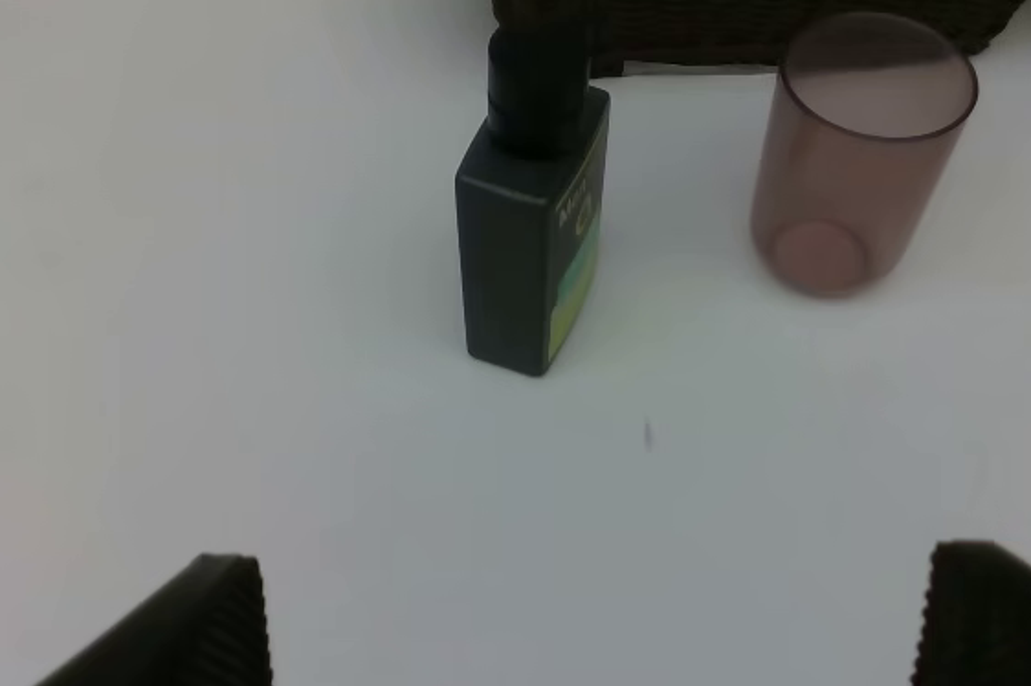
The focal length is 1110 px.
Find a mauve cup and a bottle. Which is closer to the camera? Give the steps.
Mauve cup: pixel (874, 94), depth ≈ 41.5 cm
Bottle: pixel (531, 169), depth ≈ 34.6 cm
Comparison: 34.6 < 41.5
Closer to the camera: bottle
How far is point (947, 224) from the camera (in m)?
0.480
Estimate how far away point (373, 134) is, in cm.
50.5
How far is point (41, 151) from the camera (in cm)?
49.2
